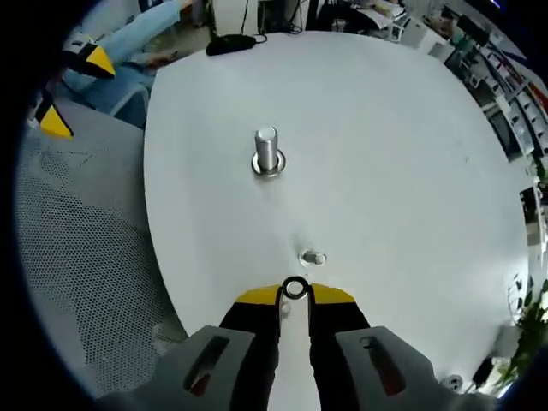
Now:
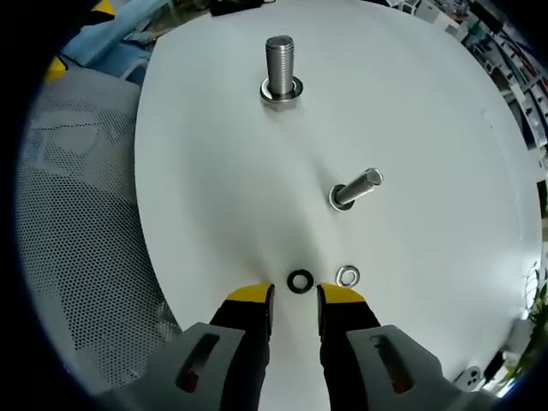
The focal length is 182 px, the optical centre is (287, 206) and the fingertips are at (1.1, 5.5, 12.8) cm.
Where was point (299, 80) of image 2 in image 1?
[283, 155]
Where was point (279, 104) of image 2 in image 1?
[266, 176]
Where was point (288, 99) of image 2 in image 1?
[273, 174]
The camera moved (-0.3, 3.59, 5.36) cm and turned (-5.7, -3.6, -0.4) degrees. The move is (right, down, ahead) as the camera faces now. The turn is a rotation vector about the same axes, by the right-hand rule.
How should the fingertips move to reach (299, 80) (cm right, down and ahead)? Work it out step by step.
Match in image 1: (283, 155)
Lens distortion: too large to triangulate
Estimated depth ~ 13.4 cm
Right of the camera ~ 1.0 cm
Down from the camera ~ -11.2 cm
From the fingertips = (right, down, depth) - fingertips = (1.0, -11.2, 13.4) - (1.1, 5.5, 12.8) = (-0.1, -16.7, 0.6) cm
Between the fingers? no
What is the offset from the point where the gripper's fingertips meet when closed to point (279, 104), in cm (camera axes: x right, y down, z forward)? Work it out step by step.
Match in image 1: (266, 176)
Lens distortion: too large to triangulate
Estimated depth ~ 13.7 cm
Right of the camera ~ -0.7 cm
Down from the camera ~ -8.7 cm
From the fingertips = (right, down, depth) - fingertips = (-0.7, -8.7, 13.7) - (1.1, 5.5, 12.8) = (-1.8, -14.2, 0.9) cm
Between the fingers? no
